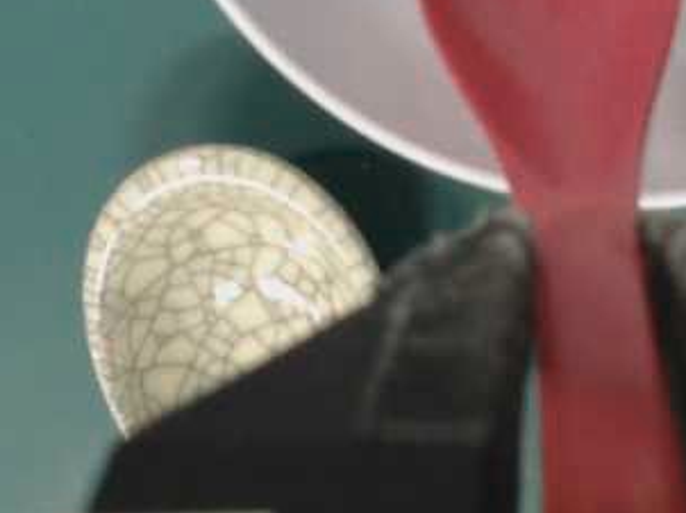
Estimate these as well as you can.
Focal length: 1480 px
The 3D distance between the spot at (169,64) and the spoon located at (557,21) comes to 14.3 cm.
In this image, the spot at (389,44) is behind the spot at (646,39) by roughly 6.2 cm.
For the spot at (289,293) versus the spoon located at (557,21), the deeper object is the spot at (289,293).
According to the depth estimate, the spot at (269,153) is 30.3 cm from the camera.
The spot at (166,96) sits 30.7 cm from the camera.
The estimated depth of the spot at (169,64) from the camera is 30.5 cm.
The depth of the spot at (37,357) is 33.5 cm.
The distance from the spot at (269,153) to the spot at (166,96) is 2.5 cm.
